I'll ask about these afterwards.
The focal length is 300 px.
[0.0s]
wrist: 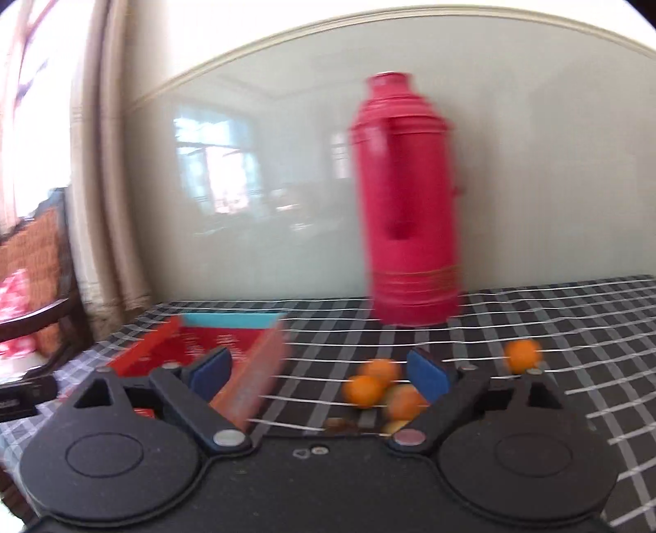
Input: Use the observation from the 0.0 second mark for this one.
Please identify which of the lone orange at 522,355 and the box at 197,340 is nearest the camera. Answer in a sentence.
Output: The lone orange is the nearer one.
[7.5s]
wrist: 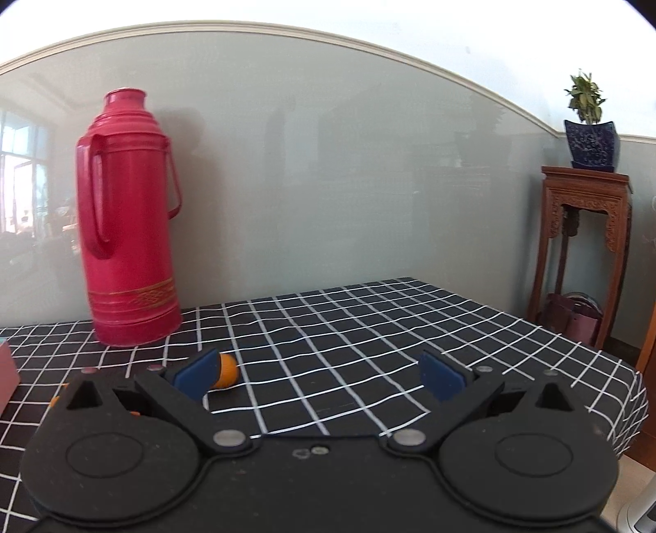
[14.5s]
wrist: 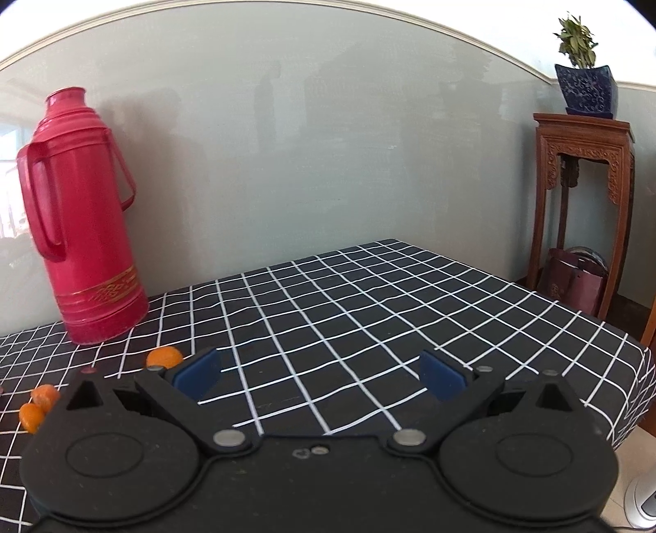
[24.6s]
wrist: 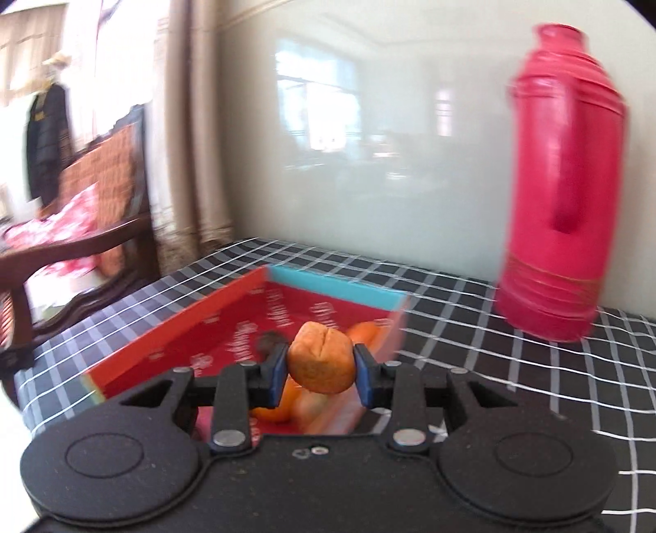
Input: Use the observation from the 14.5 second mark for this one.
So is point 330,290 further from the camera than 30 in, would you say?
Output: No.
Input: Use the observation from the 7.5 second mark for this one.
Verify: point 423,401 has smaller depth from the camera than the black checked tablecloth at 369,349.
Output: Yes.
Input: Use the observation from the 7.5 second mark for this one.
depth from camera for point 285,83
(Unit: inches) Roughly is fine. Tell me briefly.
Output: 19 in, roughly.
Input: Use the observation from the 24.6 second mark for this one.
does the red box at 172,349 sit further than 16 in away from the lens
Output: No.
